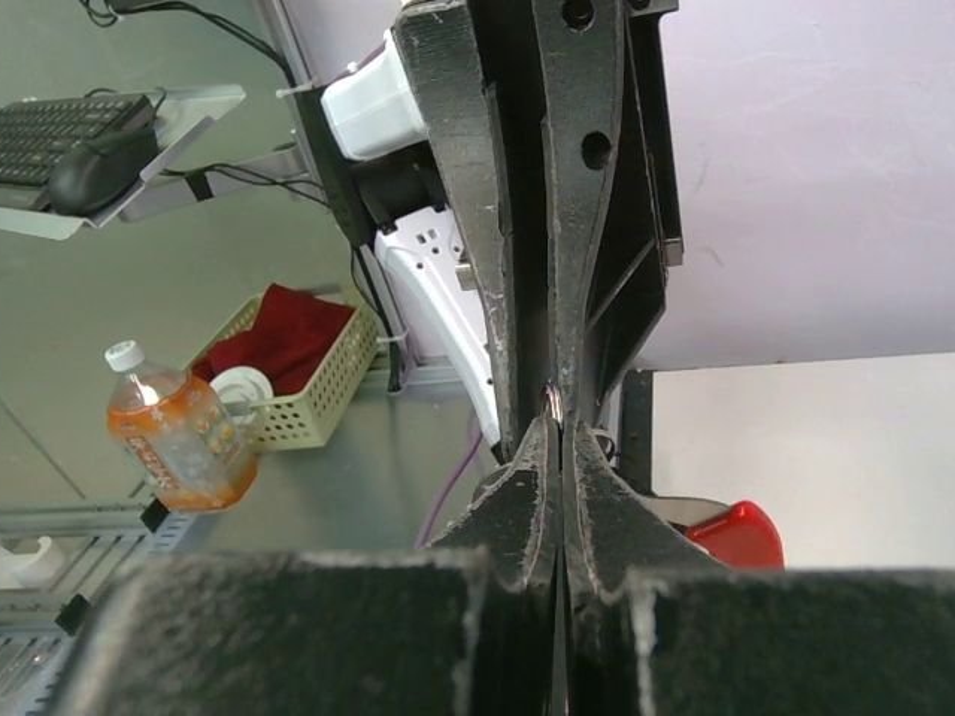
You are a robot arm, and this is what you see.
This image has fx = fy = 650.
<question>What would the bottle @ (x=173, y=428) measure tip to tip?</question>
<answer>I'd guess 19.8cm.</answer>
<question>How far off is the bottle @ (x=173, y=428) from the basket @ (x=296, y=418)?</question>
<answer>I get 12.9cm.</answer>
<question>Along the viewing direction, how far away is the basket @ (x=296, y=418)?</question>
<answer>Approximately 73.2cm.</answer>
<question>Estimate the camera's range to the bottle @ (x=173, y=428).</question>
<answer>Somewhere near 62.9cm.</answer>
